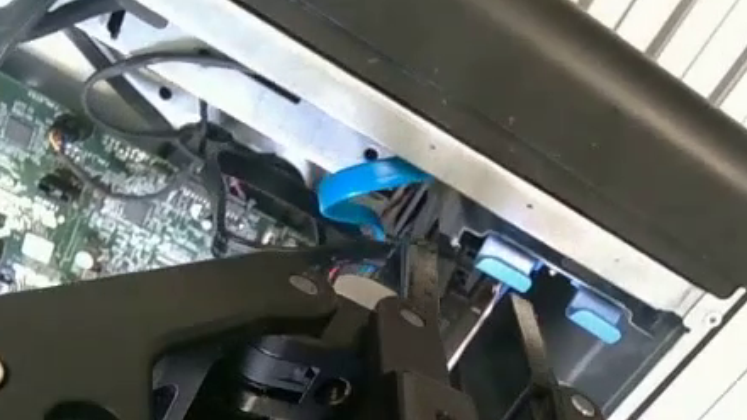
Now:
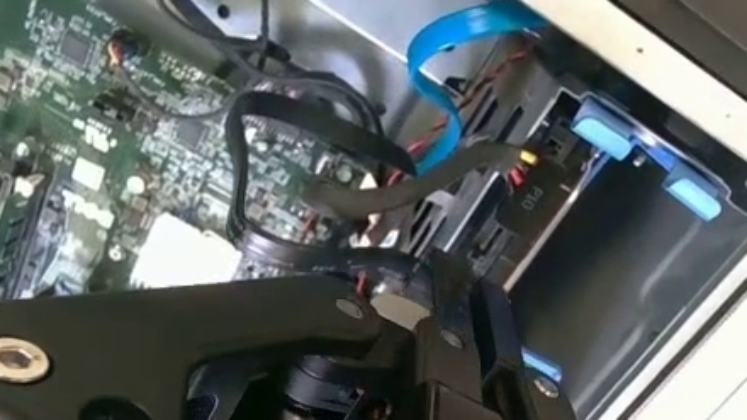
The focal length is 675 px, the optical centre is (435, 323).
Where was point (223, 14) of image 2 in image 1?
[164, 95]
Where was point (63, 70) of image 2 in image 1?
[8, 152]
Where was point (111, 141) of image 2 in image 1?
[58, 218]
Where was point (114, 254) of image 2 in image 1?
hidden
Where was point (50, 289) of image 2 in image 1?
hidden
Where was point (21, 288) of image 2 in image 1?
out of view
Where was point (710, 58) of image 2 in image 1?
[596, 212]
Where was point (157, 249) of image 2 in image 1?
hidden
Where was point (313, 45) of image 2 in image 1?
hidden
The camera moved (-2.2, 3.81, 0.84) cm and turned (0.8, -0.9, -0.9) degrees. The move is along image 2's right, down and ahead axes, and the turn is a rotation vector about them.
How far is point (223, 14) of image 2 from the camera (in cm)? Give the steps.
In image 1: (164, 95)
Lens distortion: small
Without the rotation = (164, 95) rotated by (-0.8, 0.9, 0.9) degrees = (181, 103)
Parallax in y = 103 - 14 = 89 px
Pixels from centre = 103 - 323 = -220 px
Depth = (focal length * move down - pixels from centre * move ahead) / parallax = (675 * 3.81 - (-220) * 0.84) / 89 = (2571.75 - (-184.8)) / 89 = 2756.55 / 89 = 31.0 cm
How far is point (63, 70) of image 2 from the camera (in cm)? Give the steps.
In image 1: (8, 152)
Lens distortion: small
Without the rotation = (8, 152) rotated by (-0.8, 0.9, 0.9) degrees = (27, 157)
Parallax in y = 157 - 70 = 87 px
Pixels from centre = 157 - 323 = -166 px
Depth = (focal length * move down - pixels from centre * move ahead) / parallax = (675 * 3.81 - (-166) * 0.84) / 87 = (2571.75 - (-139.44)) / 87 = 2711.19 / 87 = 31.2 cm
